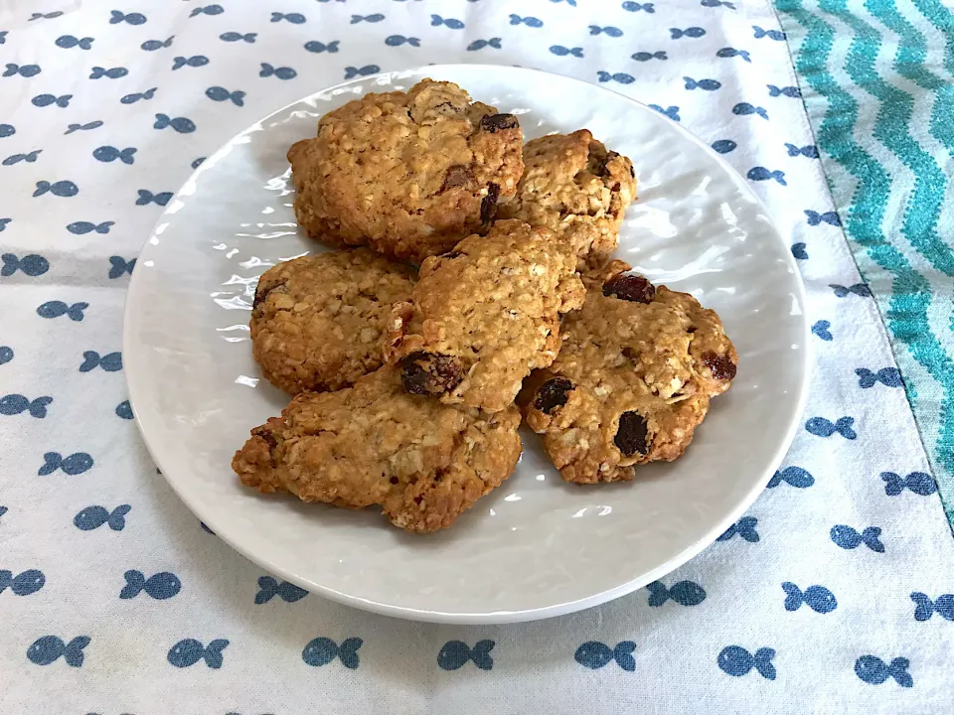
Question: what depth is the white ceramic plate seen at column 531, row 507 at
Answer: 326 mm from the camera.

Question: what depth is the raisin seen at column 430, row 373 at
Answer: 323 mm from the camera.

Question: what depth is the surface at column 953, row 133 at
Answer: 454 mm from the camera.

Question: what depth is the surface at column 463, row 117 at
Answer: 375 mm from the camera.

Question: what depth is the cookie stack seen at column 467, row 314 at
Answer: 334 mm from the camera.

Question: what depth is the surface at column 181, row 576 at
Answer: 338 mm from the camera.

